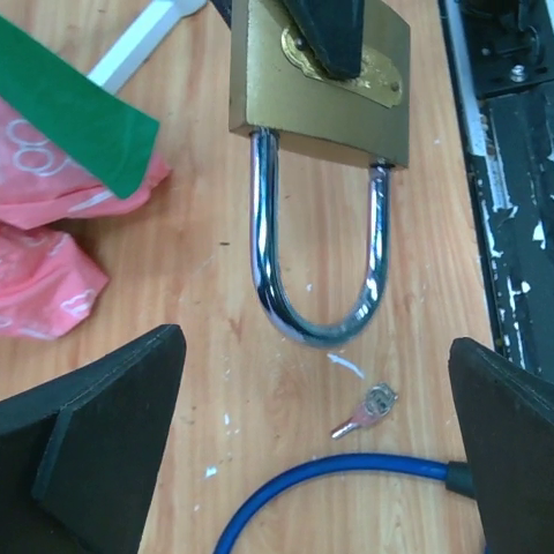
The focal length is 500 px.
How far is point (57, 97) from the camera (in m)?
0.305
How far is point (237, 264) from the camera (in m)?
0.440
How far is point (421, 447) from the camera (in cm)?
35.3
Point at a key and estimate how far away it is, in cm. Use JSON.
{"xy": [371, 412], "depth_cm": 36.5}
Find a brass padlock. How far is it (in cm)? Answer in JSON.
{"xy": [309, 114], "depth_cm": 13.6}
